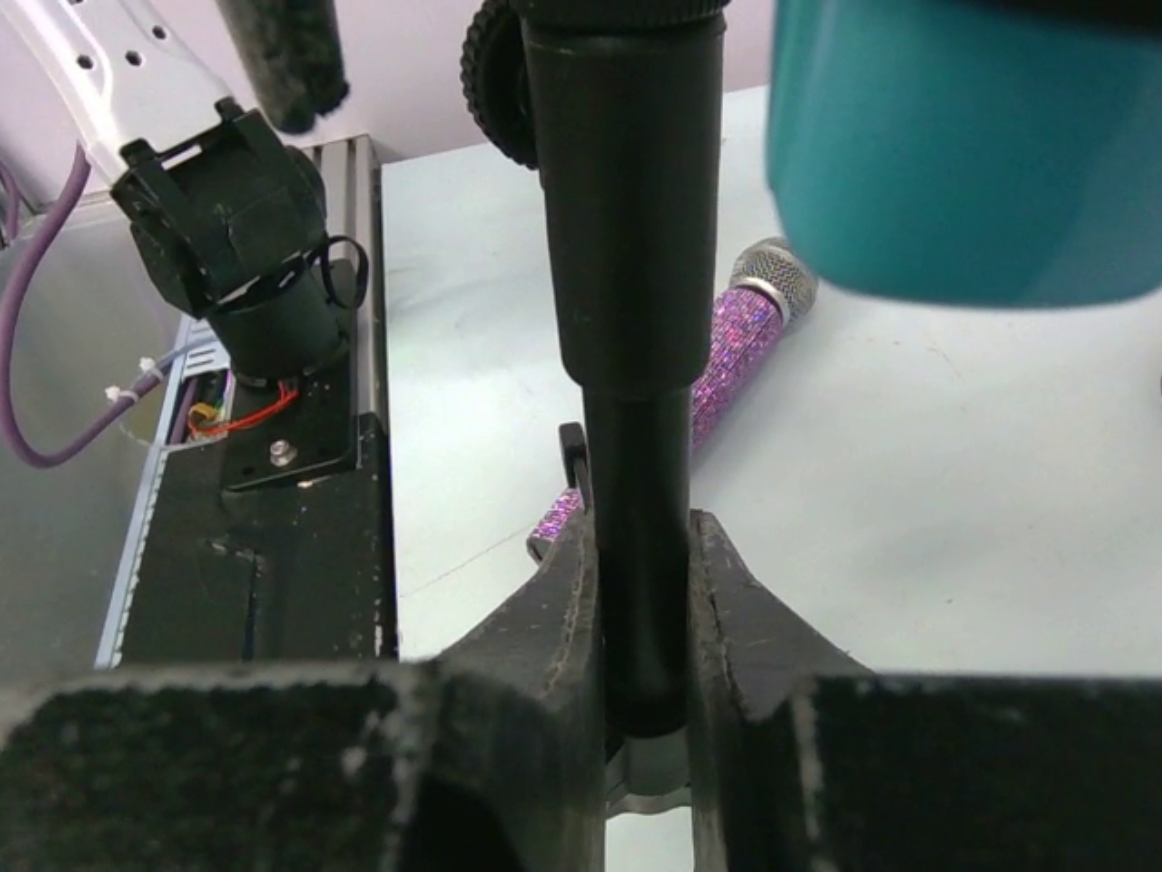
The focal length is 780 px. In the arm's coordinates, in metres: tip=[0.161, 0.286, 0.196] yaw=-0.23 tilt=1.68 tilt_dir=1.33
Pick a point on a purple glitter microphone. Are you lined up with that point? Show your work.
Purple glitter microphone: pixel (767, 298)
Spot straight below the gripper: (699, 850)
Offset right in the picture ≈ 0.051 m
Offset up in the picture ≈ 0.260 m
Picture right, in the arm's axes = (cos(yaw), sin(yaw)) = (cos(-0.23), sin(-0.23)) = (0.974, -0.228)
Picture up, in the arm's axes = (-sin(yaw), cos(yaw)) = (0.228, 0.974)
Move = offset right * picture right + offset up * picture up = 0.051 * (0.974, -0.228) + 0.260 * (0.228, 0.974) = (0.109, 0.242) m
Target = tip + move = (0.161, 0.286) + (0.109, 0.242) = (0.270, 0.528) m
Length of the move = sqrt(0.109^2 + 0.242^2) = 0.265 m
Lined up (within 0.02 m)? 0.265 >= 0.02, so no
